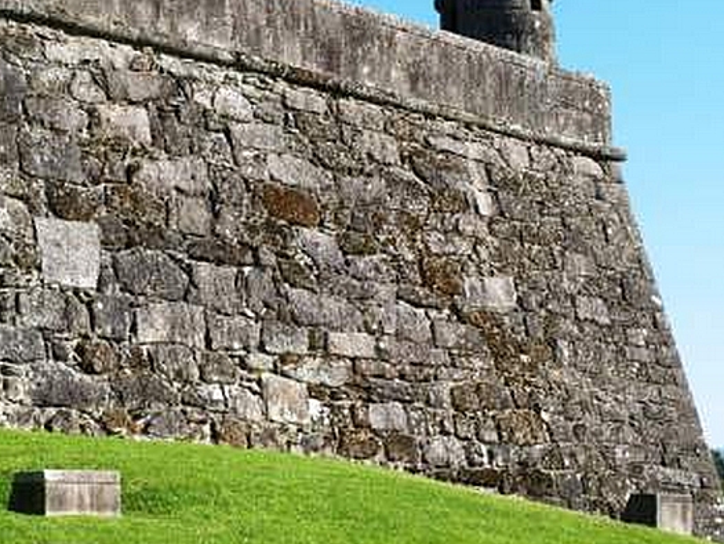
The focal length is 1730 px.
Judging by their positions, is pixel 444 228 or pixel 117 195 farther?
pixel 444 228

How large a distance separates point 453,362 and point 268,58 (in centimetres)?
275

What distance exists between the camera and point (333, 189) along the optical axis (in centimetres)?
1305

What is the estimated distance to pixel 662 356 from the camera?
50.8 ft

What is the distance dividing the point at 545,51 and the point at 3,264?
6.57 meters

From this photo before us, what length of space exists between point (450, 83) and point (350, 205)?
1883 millimetres

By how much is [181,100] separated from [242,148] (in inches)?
23.2

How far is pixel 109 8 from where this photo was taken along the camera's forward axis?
39.1ft

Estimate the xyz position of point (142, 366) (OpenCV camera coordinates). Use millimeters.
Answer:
(-1432, 617, 11323)

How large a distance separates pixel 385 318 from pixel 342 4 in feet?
8.27

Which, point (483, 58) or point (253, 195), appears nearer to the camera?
point (253, 195)

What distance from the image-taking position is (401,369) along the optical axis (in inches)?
513

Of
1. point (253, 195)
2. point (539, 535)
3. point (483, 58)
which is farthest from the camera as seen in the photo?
point (483, 58)

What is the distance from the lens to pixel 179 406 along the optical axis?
1145cm

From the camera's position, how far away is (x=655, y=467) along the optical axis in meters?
14.9

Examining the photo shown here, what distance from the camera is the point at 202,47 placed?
40.7ft

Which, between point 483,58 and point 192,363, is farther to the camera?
point 483,58

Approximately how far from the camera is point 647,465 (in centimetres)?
1484

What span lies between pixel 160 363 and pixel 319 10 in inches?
135

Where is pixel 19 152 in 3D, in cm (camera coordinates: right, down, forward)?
(-218, -76, 1105)

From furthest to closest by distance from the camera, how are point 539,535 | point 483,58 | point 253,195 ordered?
point 483,58 → point 253,195 → point 539,535

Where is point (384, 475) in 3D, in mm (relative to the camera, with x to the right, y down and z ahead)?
(140, 1292, 11024)

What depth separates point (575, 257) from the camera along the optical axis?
15112mm
